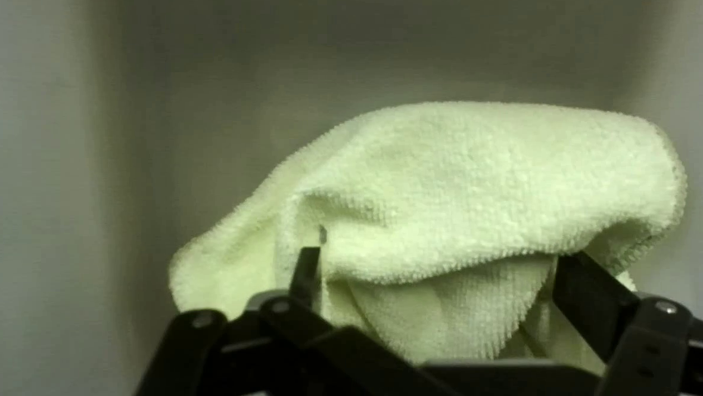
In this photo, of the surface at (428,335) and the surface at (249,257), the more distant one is the surface at (249,257).
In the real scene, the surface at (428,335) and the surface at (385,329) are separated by 0.6 in, point to point.
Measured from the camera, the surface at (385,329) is 6.3 in away.
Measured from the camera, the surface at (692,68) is 6.0 in away.
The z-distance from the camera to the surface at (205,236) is 7.7 in.
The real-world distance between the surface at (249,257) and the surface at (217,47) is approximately 3.4 in.
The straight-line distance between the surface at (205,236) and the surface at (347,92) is 3.5 in.
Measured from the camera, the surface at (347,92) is 7.1 in away.
